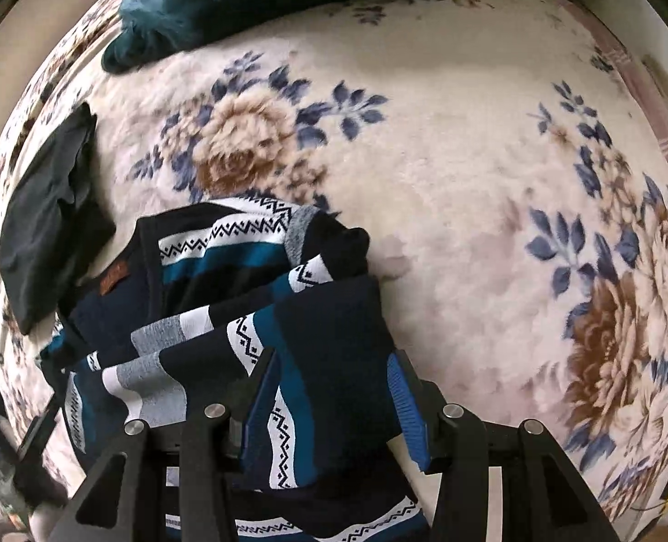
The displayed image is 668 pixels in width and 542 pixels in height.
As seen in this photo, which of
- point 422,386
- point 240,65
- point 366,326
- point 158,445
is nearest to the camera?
point 158,445

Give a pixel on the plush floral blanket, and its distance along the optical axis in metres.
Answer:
(449, 179), 0.193 metres

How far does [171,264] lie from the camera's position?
0.21 m

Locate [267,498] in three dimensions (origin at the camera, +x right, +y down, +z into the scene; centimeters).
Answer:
(-5.7, 19.4, 16.9)

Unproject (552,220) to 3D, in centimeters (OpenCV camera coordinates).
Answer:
(18.8, -4.5, 17.7)

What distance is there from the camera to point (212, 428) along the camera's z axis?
0.06 metres

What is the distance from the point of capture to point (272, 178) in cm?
21.4

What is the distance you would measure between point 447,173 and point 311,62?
17.5cm

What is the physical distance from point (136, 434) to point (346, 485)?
0.18 metres

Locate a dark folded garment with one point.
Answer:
(46,220)

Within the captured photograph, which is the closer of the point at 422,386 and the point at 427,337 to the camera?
the point at 422,386

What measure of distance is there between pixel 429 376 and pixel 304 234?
0.14m

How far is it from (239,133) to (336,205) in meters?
0.12

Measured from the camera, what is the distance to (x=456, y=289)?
18.7 cm

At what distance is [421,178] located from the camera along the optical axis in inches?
7.72

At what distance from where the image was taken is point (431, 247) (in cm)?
19.2

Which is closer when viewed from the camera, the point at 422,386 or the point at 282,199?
the point at 422,386

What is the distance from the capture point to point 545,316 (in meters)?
0.17

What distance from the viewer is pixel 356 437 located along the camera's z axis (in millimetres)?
155
